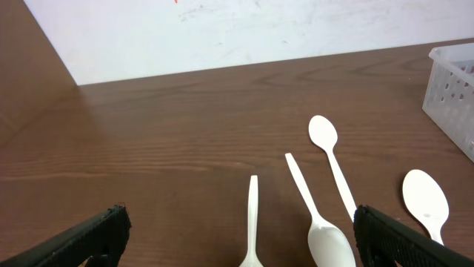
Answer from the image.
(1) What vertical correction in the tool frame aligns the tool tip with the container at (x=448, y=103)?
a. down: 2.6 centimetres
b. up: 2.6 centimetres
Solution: a
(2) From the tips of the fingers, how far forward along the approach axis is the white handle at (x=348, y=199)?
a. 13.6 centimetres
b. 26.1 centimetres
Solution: a
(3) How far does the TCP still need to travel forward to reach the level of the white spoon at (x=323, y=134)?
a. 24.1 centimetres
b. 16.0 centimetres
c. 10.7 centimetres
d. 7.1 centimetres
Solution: a
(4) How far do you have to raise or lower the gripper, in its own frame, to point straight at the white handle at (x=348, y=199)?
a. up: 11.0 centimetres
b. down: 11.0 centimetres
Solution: b
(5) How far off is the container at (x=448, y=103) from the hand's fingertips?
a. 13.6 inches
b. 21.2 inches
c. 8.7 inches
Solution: a
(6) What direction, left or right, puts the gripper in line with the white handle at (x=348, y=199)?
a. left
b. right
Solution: b
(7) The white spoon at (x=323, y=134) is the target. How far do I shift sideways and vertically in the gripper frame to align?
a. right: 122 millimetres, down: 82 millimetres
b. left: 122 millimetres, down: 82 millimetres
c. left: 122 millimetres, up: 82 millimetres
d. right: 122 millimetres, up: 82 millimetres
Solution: a
